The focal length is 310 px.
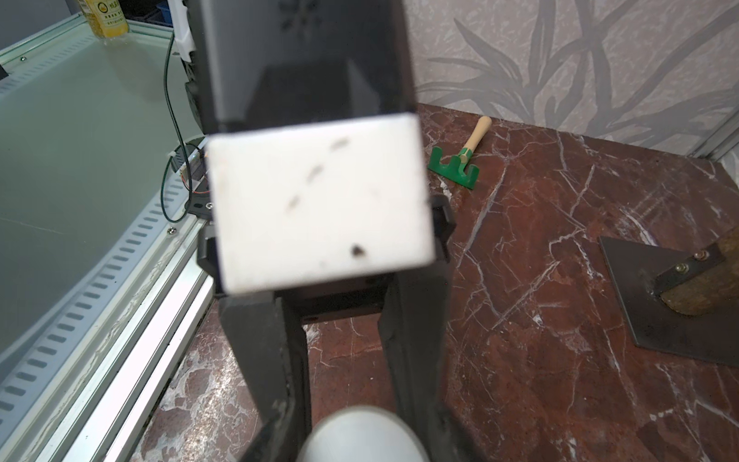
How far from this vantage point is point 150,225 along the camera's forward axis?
36.9cm

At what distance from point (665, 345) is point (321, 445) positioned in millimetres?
422

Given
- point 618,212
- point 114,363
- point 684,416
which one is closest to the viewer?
point 114,363

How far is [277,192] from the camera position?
4.4 cm

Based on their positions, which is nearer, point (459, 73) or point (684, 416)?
point (684, 416)

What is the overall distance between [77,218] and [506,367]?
20.35 inches

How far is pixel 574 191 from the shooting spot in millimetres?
479

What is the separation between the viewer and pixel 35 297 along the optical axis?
1.000ft

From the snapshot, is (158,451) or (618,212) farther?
(618,212)

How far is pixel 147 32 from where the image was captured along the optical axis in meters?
0.66

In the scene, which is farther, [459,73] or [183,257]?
[459,73]

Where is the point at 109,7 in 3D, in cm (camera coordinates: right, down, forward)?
(-48.5, -38.8, 57.0)

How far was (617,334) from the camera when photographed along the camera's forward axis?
0.34m

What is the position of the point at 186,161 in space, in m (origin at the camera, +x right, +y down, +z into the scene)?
(-0.257, -0.090, 0.426)

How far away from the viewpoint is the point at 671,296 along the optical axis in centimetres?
35.8

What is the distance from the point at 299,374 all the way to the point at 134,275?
12.44 inches

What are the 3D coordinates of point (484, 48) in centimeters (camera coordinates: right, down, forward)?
(20.6, -30.7, 57.3)

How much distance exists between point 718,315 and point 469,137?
364 mm

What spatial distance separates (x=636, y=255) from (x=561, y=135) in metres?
0.24

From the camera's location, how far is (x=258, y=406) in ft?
0.33

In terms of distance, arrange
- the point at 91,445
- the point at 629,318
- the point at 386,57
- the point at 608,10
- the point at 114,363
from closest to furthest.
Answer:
the point at 386,57
the point at 91,445
the point at 114,363
the point at 629,318
the point at 608,10

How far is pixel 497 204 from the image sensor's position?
17.59 inches

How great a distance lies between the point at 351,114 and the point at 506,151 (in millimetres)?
540
